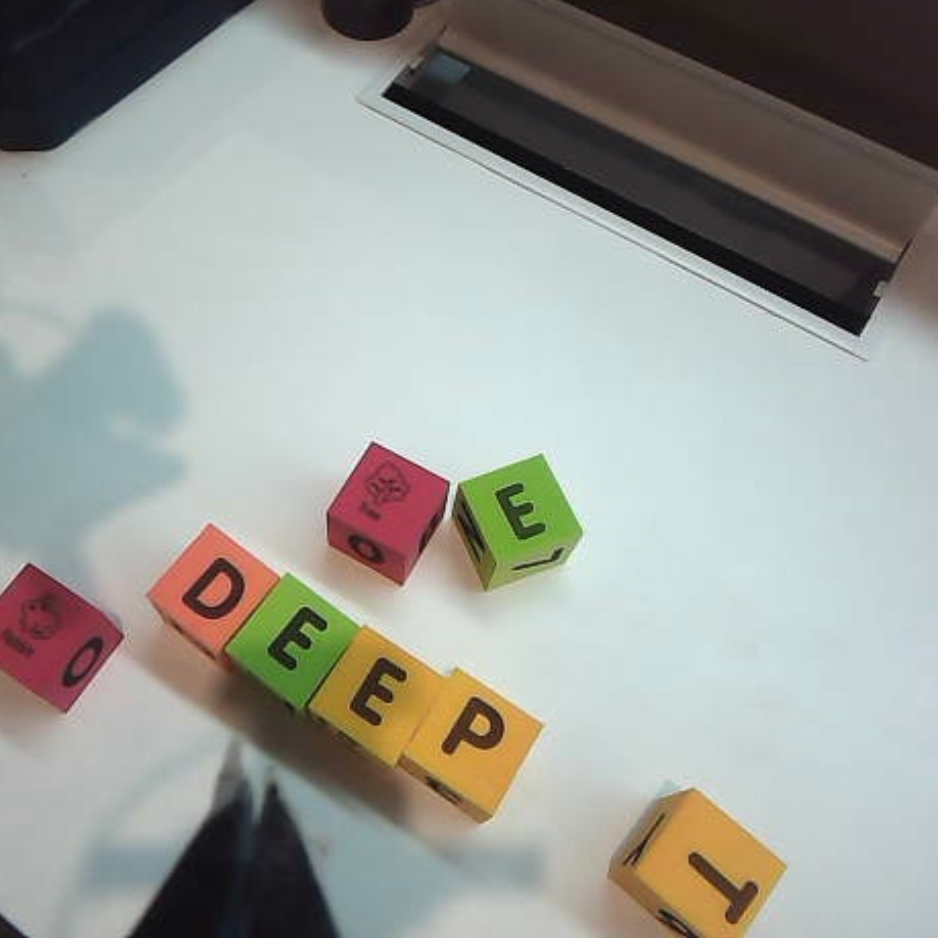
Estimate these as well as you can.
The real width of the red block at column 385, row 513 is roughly 2.1 in.
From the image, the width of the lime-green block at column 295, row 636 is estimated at 1.9 in.
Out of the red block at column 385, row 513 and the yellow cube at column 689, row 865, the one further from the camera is the red block.
